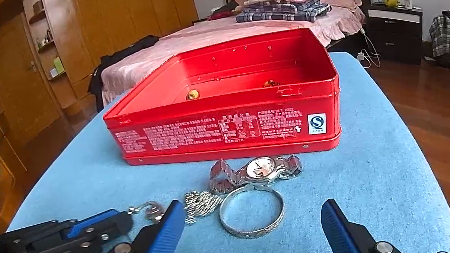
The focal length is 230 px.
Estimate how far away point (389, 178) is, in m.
0.159
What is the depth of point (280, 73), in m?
0.372
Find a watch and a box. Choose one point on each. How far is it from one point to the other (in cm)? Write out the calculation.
Watch: pixel (263, 170), depth ≈ 18.3 cm
Box: pixel (241, 116), depth ≈ 18.9 cm
Gap in the image plane ≈ 4.8 cm
Depth gap = 18.9 - 18.3 = 0.6 cm
Distance = sqrt(gap in the image plane^2 + depth gap^2) = sqrt(4.8^2 + 0.6^2) = 4.8 cm
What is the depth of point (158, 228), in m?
0.086
